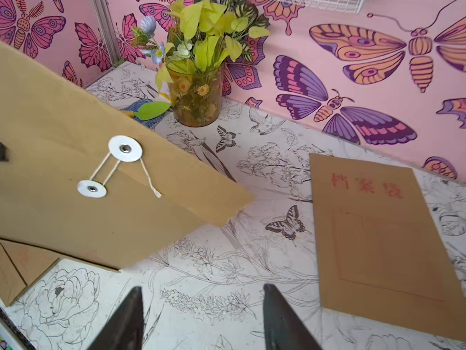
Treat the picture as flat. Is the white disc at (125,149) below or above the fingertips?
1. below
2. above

2

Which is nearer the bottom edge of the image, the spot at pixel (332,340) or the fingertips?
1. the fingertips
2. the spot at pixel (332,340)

2

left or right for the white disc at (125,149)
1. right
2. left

2

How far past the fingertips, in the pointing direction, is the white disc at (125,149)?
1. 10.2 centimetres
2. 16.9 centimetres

1

